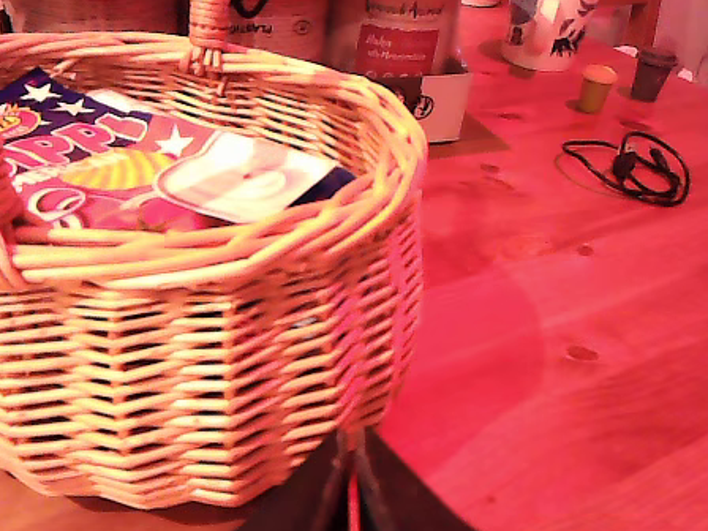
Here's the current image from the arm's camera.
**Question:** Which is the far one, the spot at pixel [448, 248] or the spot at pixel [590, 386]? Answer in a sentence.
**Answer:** Ranking the spot at pixel [448, 248] and the spot at pixel [590, 386] by depth, the farther comes out as the spot at pixel [448, 248].

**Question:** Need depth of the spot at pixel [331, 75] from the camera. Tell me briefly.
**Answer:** The depth of the spot at pixel [331, 75] is 30.0cm.

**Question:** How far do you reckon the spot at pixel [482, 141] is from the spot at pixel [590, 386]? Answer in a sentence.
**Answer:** The actual distance between the spot at pixel [482, 141] and the spot at pixel [590, 386] is close to 27.7cm.

